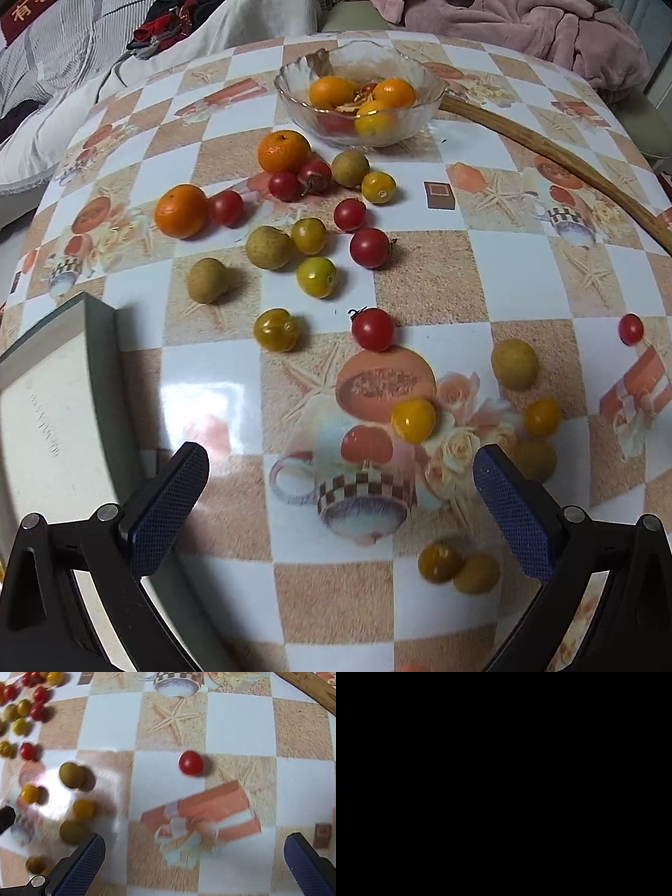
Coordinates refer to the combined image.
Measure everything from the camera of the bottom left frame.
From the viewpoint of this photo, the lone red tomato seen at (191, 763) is 17.4 centimetres away.
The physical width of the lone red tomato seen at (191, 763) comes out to 2.2 centimetres.
